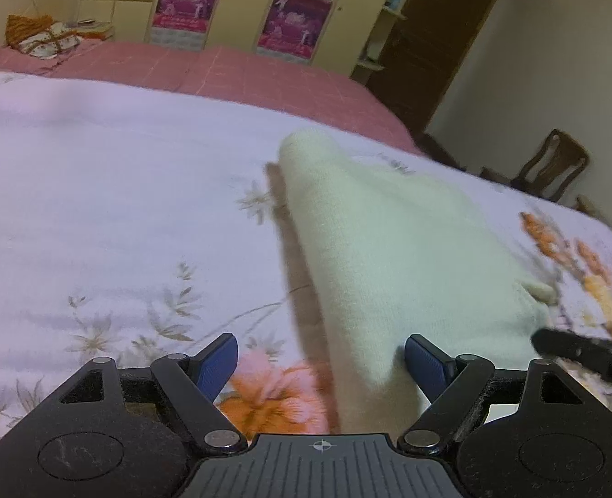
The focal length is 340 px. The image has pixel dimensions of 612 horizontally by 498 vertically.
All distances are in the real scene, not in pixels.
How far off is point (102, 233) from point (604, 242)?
2.906 ft

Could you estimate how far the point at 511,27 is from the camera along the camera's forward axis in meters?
2.221

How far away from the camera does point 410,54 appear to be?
8.737 ft

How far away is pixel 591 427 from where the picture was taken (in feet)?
0.150

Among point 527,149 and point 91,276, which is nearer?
point 91,276

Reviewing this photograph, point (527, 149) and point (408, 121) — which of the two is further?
point (408, 121)

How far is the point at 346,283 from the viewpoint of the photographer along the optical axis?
16.1cm

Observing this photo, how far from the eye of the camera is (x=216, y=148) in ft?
0.872

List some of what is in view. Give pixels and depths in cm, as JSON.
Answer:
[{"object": "wooden chair", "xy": [554, 166], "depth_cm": 192.2}, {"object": "cream knitted garment", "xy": [390, 253], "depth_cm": 18.4}, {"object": "dark door", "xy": [436, 34], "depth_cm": 252.6}, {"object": "floral bedsheet", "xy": [94, 216], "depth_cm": 17.1}]

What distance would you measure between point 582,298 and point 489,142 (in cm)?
281.9

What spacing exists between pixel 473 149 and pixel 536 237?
2.862 meters

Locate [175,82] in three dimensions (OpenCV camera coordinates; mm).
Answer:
(-488, -614, 1094)

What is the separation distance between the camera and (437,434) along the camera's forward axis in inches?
2.34

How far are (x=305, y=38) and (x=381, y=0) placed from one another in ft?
2.054

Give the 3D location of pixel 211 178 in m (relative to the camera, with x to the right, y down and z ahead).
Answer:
(-0.068, -0.050, 0.235)

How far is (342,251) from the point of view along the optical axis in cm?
17.3

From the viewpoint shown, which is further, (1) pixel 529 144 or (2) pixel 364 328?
(1) pixel 529 144

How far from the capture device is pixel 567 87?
179.3cm
